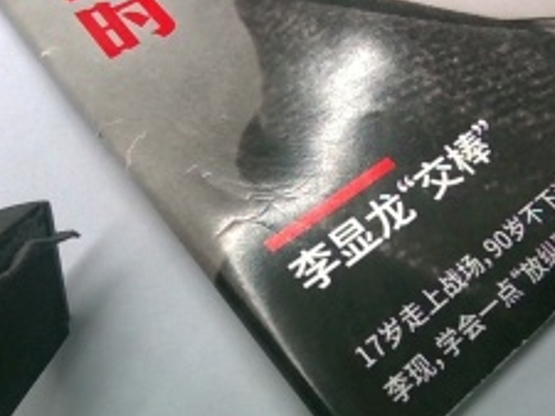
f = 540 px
(1) From where the camera stands, is the spot at column 356, row 289 or the spot at column 196, row 3 closer? Reply in plain English.
Solution: Comparing how far the spot at column 356, row 289 and the spot at column 196, row 3 are from the camera, the nearer is the spot at column 356, row 289.
(2) Depth to the spot at column 289, row 272, please. Reply in plain English.
Solution: Seen from the camera, the spot at column 289, row 272 lies at a depth of 9.9 centimeters.
(3) The spot at column 77, row 109 or the spot at column 388, row 372, which one's closer? Reply in plain English.
Solution: Comparing the spot at column 388, row 372 with the spot at column 77, row 109, the nearer to the camera is the spot at column 388, row 372.
(4) Tell me the distance between the spot at column 356, row 289 and the spot at column 92, row 296. Reply in plain English.
Solution: In the real scene, the spot at column 356, row 289 and the spot at column 92, row 296 are separated by 4.8 centimeters, point to point.
(5) What's the distance from my viewpoint to the spot at column 92, row 296? Reply in plain English.
Solution: Relative to the camera, the spot at column 92, row 296 sits at a depth of 9.9 centimeters.
(6) What's the z-distance of the spot at column 395, row 210 from the camera? Reply in plain English.
Solution: From the viewpoint of this photo, the spot at column 395, row 210 is 10.4 centimeters away.
(7) What's the distance between the spot at column 289, row 272 and the spot at column 77, row 109? Reply in plain English.
Solution: From the spot at column 289, row 272 to the spot at column 77, row 109 it is 5.8 centimeters.
